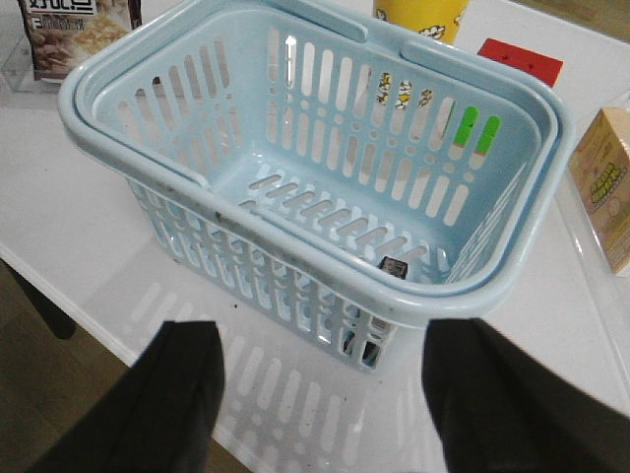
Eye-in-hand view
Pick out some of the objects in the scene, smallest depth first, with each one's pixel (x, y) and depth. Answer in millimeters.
1. small black object: [160, 417]; 81 mm
2. small black object: [493, 408]; 83 mm
3. small black object: [394, 267]; 398 mm
4. light blue plastic basket: [358, 181]; 500 mm
5. brown cardboard box: [599, 165]; 503 mm
6. brown snack package: [61, 34]; 567 mm

